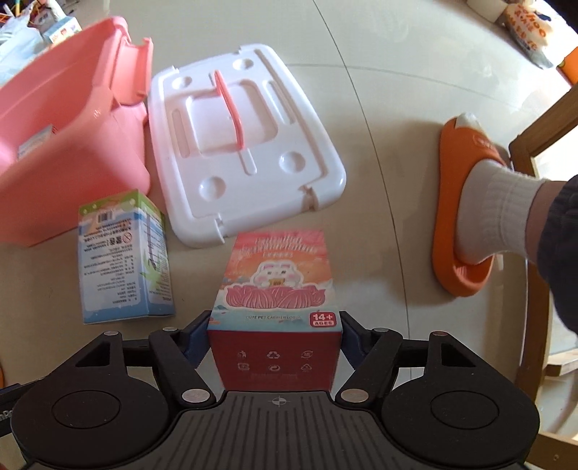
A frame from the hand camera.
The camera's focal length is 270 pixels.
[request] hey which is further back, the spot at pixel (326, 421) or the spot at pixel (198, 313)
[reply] spot at pixel (198, 313)
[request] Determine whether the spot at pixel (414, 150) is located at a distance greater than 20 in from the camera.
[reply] no
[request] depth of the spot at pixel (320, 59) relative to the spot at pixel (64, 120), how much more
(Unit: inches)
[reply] 3.4
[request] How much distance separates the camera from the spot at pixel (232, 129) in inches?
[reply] 11.2
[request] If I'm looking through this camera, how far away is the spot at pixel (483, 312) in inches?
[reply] 10.3
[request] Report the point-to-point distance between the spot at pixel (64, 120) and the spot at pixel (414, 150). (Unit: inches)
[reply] 18.5
